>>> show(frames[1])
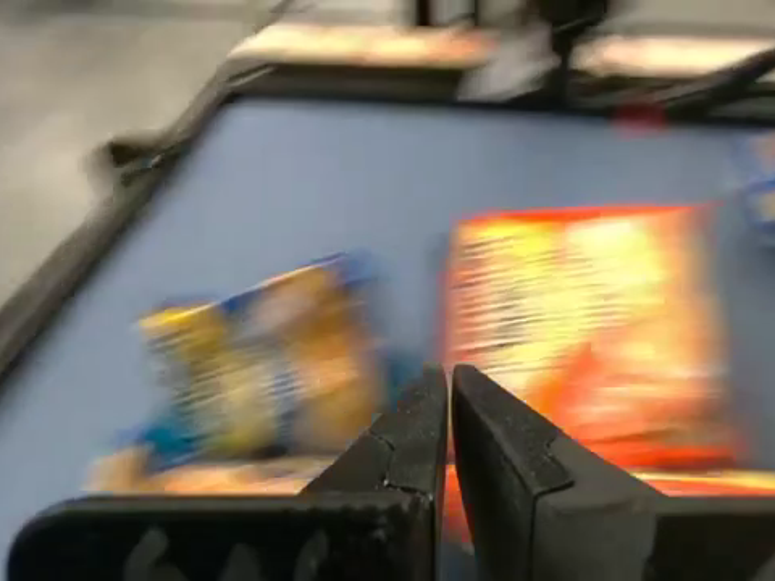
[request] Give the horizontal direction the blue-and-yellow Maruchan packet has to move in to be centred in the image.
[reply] right
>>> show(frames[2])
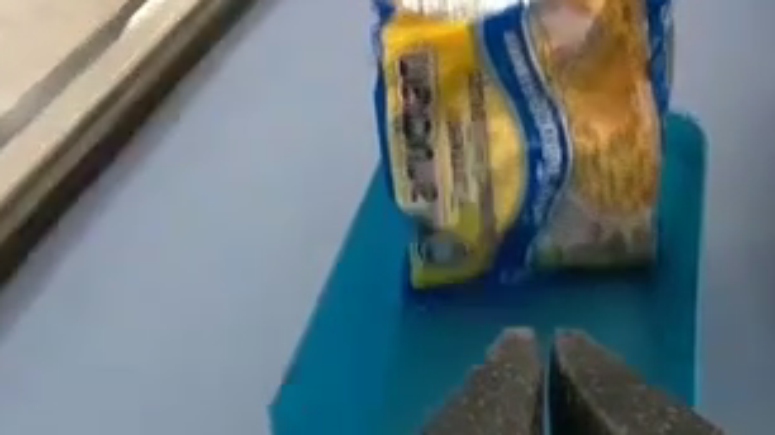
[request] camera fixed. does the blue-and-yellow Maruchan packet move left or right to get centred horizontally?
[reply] left
